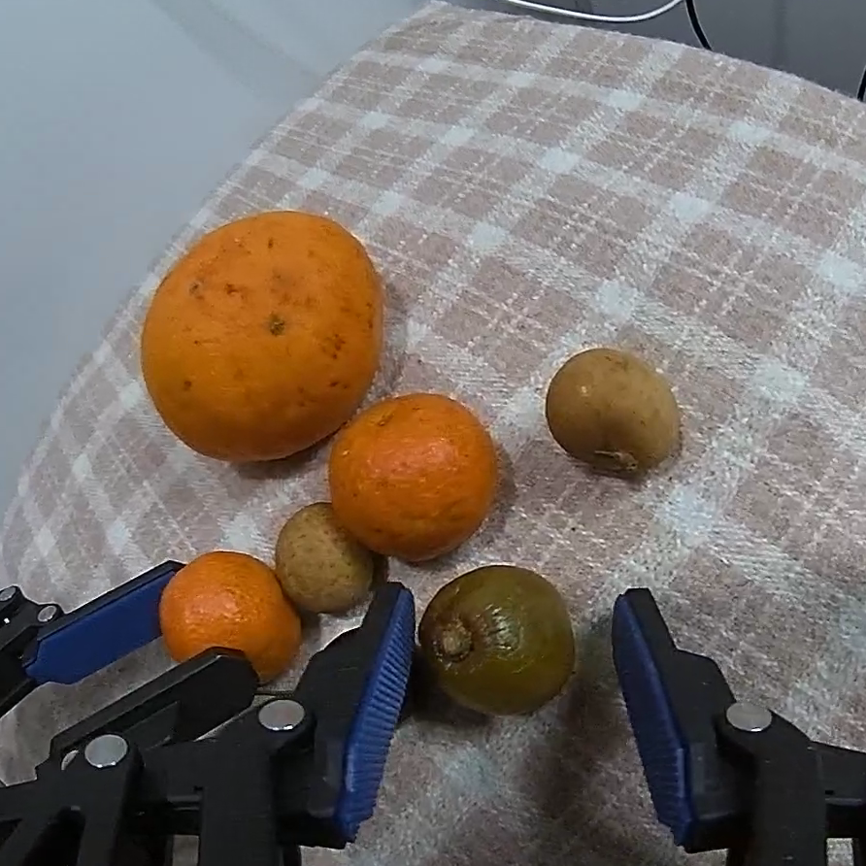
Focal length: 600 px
Am I right that the small orange fruit at pixel (414,471) is wider than 7 cm? True or false?
false

How far do you reckon the green-brown round fruit at pixel (494,637) is from the small orange fruit at pixel (414,471), in centimeters?
~3.8 cm

